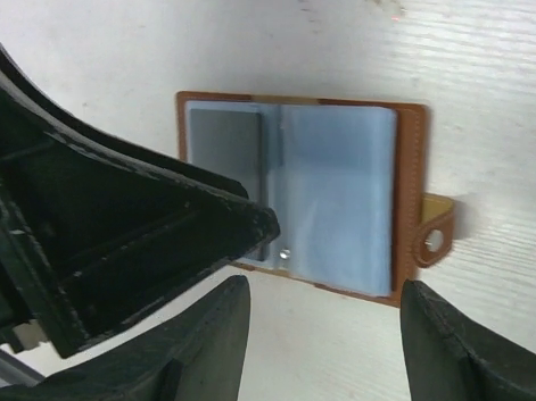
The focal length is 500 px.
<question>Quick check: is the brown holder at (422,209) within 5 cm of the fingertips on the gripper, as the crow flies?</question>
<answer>no</answer>
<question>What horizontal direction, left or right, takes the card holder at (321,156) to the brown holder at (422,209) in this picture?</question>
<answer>right</answer>
